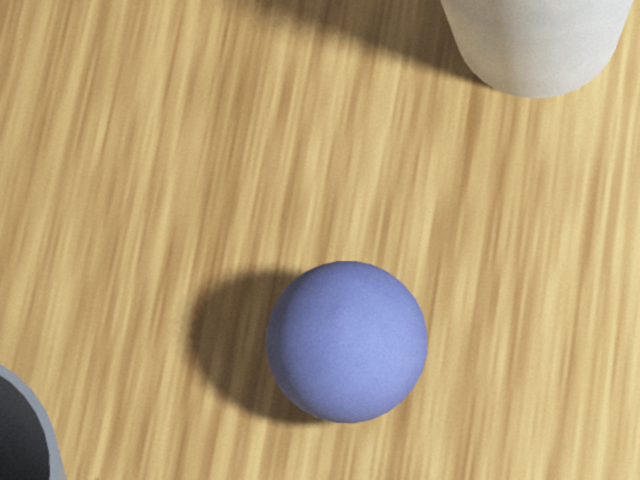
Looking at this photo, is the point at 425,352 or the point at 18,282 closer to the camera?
the point at 425,352

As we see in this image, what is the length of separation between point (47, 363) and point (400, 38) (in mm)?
184

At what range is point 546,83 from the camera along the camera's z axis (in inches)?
32.14

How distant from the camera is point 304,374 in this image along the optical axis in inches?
29.42

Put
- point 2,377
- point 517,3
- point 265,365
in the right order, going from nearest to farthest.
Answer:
point 2,377
point 517,3
point 265,365

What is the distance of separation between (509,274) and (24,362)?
181 mm

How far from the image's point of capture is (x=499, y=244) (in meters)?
0.810

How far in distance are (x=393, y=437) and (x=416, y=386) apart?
21 mm

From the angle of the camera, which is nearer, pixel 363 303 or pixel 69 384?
pixel 363 303

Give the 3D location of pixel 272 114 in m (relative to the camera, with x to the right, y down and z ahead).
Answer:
(-0.018, -0.048, 0.840)

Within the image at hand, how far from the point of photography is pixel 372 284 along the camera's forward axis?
2.467ft

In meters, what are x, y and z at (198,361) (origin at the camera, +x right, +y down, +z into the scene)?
(-0.044, 0.044, 0.802)

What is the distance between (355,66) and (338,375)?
0.151 meters

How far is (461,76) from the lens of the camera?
839 mm

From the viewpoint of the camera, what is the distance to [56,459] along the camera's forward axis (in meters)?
0.674

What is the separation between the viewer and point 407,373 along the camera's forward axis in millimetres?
753

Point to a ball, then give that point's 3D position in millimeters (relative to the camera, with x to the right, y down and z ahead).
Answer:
(346,342), at (9, 35, 741)

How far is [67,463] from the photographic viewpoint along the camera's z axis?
0.791 meters
